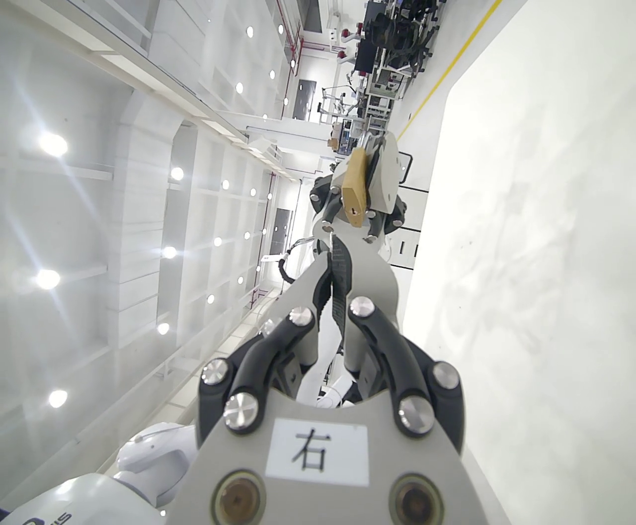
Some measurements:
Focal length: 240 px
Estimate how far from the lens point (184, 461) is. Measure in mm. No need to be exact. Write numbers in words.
four hundred twenty-four millimetres
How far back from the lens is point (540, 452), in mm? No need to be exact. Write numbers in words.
one hundred seventy-seven millimetres
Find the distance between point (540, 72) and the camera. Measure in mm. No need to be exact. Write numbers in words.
two hundred forty-eight millimetres
